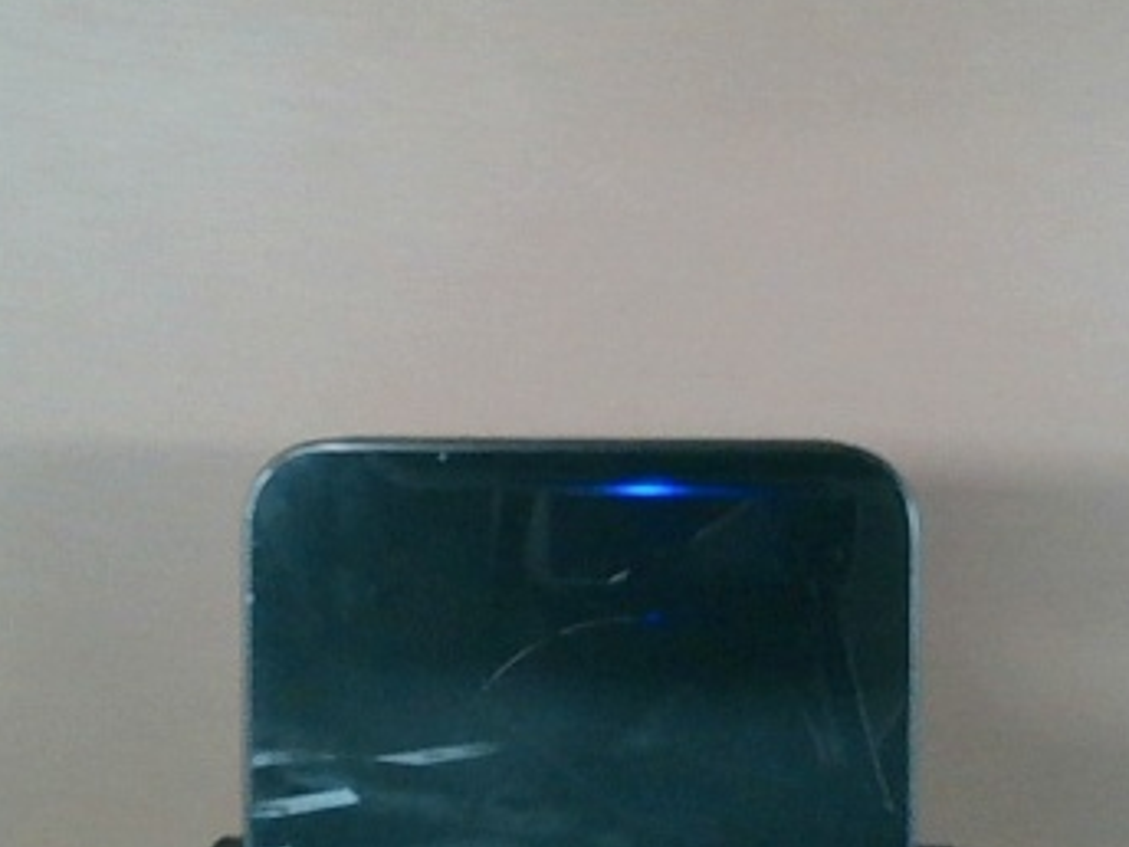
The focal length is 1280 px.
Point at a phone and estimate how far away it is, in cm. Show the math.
Pixel: (582, 691)
Endpoints: (250, 816), (910, 820)
Size in pixels = sqrt((910 - 250)^2 + (820 - 816)^2) = 660 px
Actual size: about 7.2 cm
Distance = focal length * actual size / size in pixels = 1280 * 7.2 / 660 = 14.0 cm
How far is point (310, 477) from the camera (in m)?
0.139
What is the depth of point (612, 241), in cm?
24.6
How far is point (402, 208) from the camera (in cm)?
24.1
